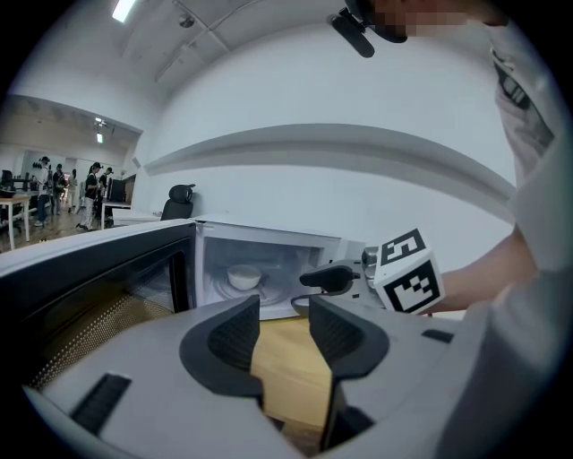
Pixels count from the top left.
| farther object (the spot at 169,282 | the bowl at 243,276) | bowl at 243,276 |
| distance camera to the spot at 272,235 (centimeters) | 28.2 |
| depth reading for the spot at 244,186 (centimeters) | 88.5 |
